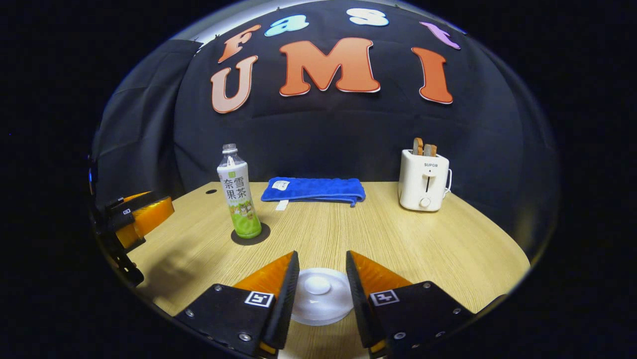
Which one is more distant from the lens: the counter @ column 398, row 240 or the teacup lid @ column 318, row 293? The counter.
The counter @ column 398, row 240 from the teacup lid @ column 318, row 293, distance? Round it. 9 inches.
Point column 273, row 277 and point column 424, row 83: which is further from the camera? Point column 424, row 83.
